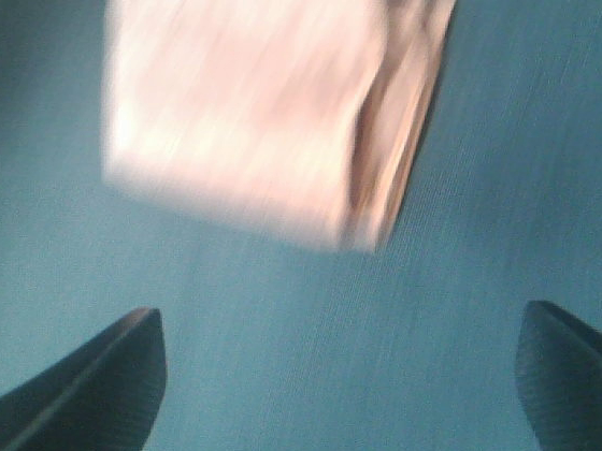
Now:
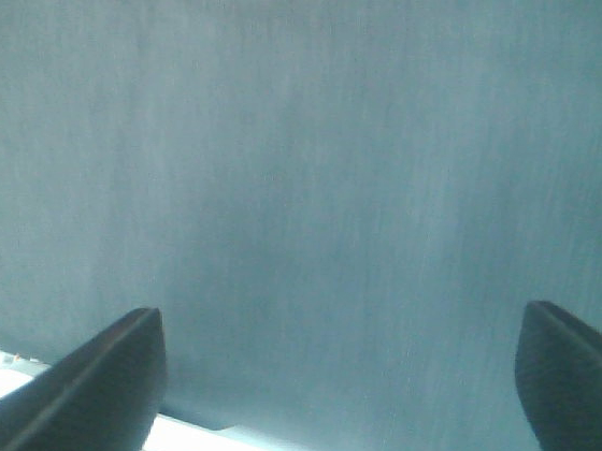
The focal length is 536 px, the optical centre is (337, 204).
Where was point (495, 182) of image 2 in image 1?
out of view
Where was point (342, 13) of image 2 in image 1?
[438, 311]
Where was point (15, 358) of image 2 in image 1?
out of view
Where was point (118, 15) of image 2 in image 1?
[185, 257]
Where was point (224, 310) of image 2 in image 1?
out of view
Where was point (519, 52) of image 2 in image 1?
out of view
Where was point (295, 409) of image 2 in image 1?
out of view
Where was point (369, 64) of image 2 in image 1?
[466, 379]
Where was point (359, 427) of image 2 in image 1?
out of view
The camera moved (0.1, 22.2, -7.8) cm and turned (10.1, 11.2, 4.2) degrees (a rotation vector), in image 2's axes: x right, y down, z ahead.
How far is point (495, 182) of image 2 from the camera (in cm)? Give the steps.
Same point in image 1: out of view, so can't triangulate
Depth by eye ≈ 32.9 cm
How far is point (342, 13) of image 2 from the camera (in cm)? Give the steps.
Same point in image 1: (438, 311)
Lens distortion: small
Without the rotation = (438, 311) rotated by (-10.1, -11.2, -4.2) degrees = (346, 407)
Shift in y = 407 - 13 = 394 px
Pixels from centre = 407 - 204 = 203 px
Depth = (focal length · move down - pixels from centre · move ahead) / shift = (536 · 22.2 - 203 · (-7.8)) / 394 = (11899.2 - (-1583.4)) / 394 = 13482.6 / 394 = 34.2 cm
